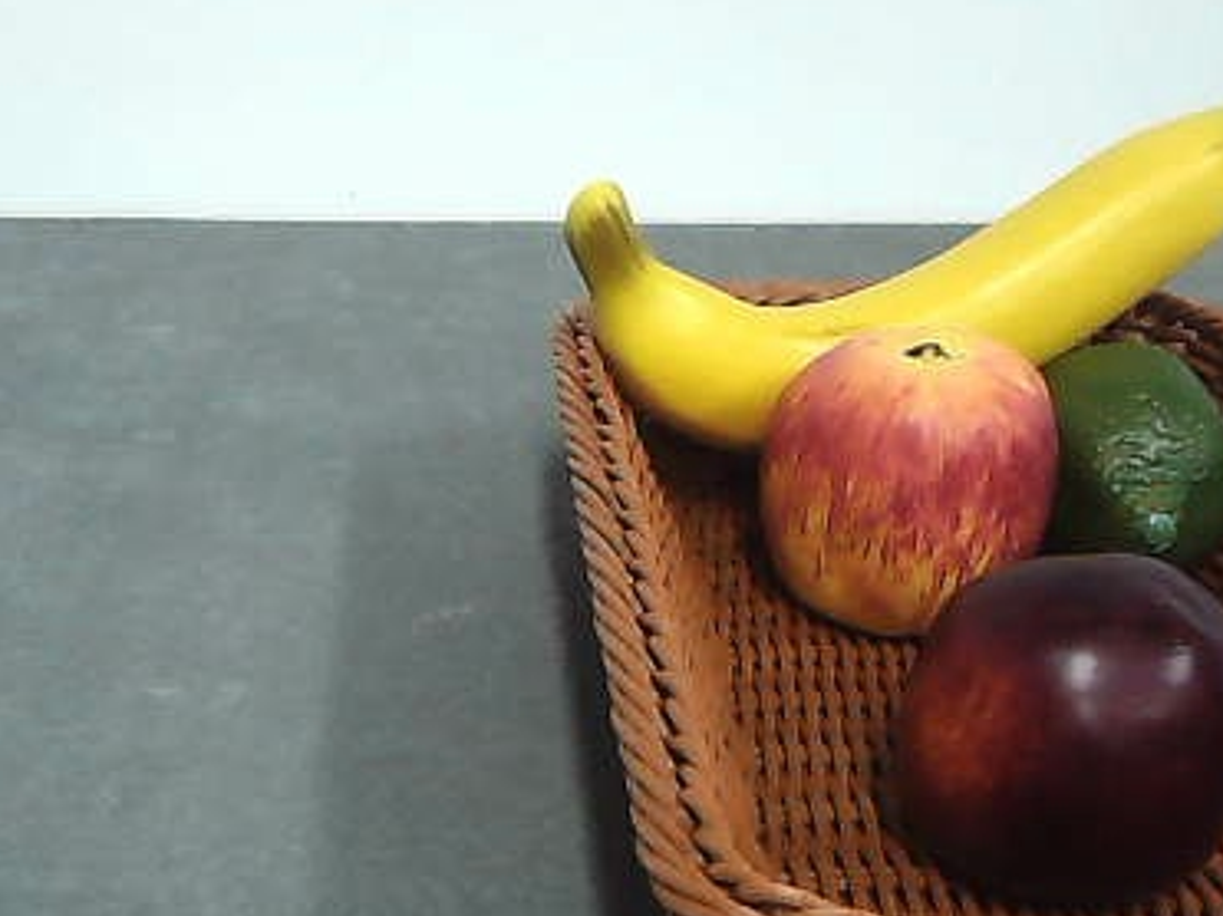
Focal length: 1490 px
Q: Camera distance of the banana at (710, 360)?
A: 39 centimeters
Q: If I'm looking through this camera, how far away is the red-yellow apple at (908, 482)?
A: 34 centimeters
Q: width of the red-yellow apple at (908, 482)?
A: 7 centimeters
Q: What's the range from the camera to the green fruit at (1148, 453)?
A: 36 centimeters
